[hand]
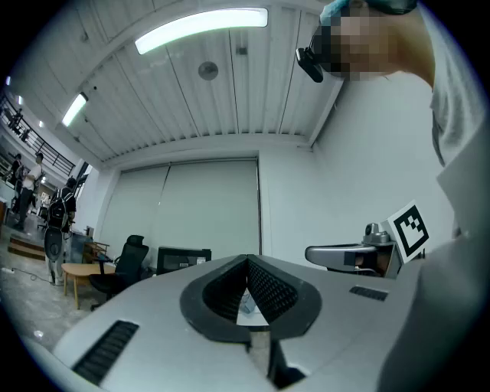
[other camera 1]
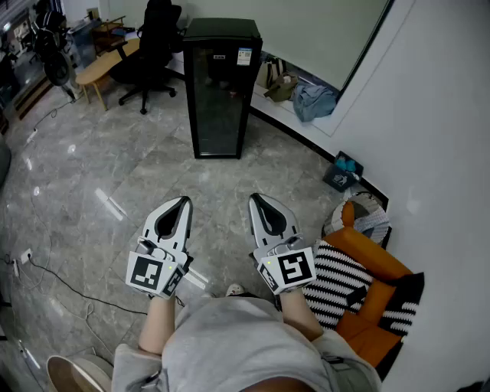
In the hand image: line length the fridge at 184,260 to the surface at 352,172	1.89 metres
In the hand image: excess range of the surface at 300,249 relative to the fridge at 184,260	0.57 metres
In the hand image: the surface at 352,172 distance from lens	1.07 metres
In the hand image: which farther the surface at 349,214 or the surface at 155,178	the surface at 155,178
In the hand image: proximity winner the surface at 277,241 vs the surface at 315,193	the surface at 277,241
